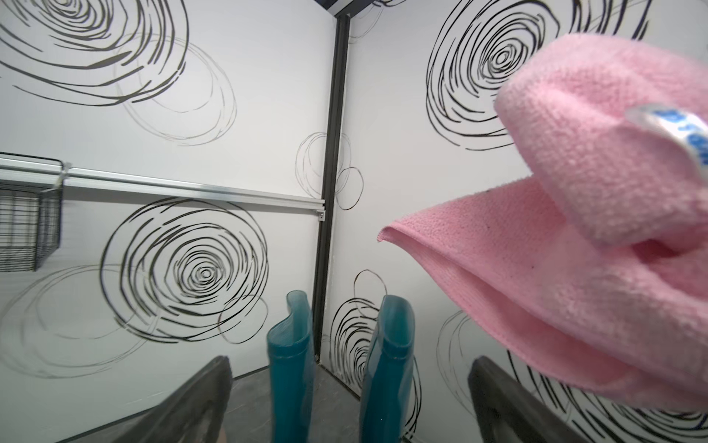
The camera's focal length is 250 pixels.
1. What distance along the pointing axis separates the jaws from the small white tag? Reply in plain English.
0.024 m or so.
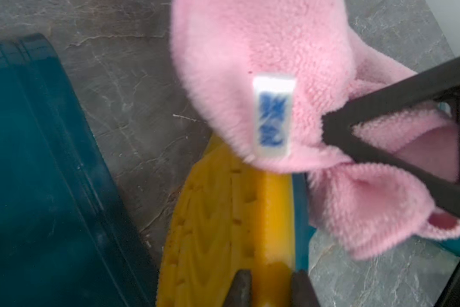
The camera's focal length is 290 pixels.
2. What distance along the pointing axis separates the jaws from the pink cloth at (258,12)? Reply in plain English.
0.055 m or so.
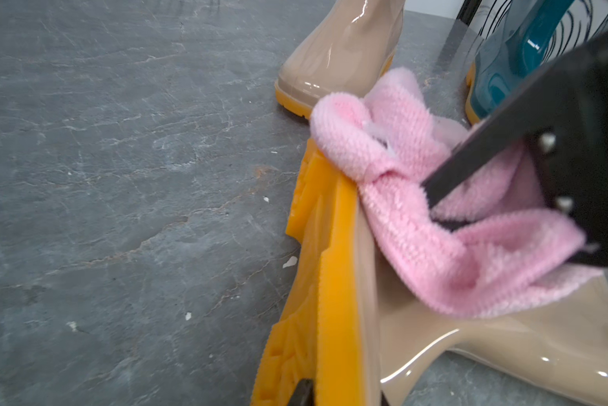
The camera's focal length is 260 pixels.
3. What distance along the pointing axis separates the jaws from the beige rubber boot at (343,57)? Reply in plain English.
0.243 m or so.
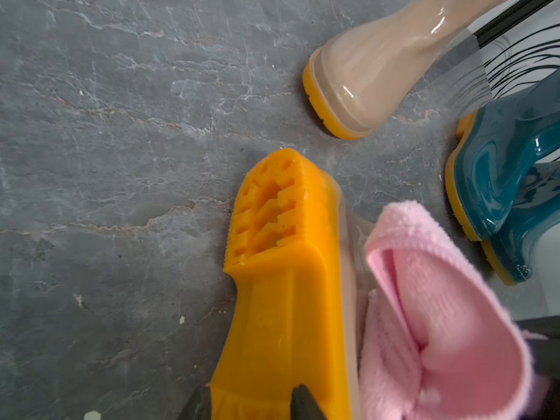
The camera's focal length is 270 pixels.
4. What distance along the pointing axis separates the jaws from the pink cloth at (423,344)? Reply in plain English.
0.032 m or so.
